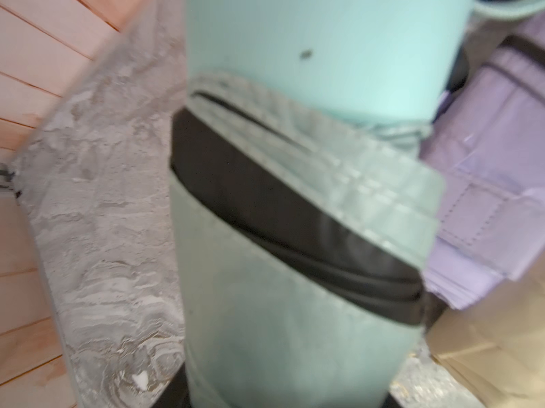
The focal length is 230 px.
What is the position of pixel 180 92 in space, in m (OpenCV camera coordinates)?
(-0.085, -0.095, 0.212)

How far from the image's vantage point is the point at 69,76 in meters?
0.28

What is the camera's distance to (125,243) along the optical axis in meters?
0.23

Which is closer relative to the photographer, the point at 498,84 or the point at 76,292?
the point at 498,84

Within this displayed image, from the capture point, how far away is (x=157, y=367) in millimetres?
218

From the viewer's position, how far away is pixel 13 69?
0.826 feet

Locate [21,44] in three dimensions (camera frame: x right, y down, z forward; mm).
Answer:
(-257, -154, 237)

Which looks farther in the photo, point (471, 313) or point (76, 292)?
point (76, 292)

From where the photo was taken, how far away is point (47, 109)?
0.29 m

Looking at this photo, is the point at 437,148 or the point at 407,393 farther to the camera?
the point at 407,393

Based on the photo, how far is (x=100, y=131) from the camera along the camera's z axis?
9.76 inches

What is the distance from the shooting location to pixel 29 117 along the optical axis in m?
0.30

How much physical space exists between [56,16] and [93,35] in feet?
0.10

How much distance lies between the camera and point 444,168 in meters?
0.11

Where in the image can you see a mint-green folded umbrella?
(287, 318)

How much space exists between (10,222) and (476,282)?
48.8cm

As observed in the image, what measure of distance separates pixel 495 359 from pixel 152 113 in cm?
28.8

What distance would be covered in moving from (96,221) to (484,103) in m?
0.33
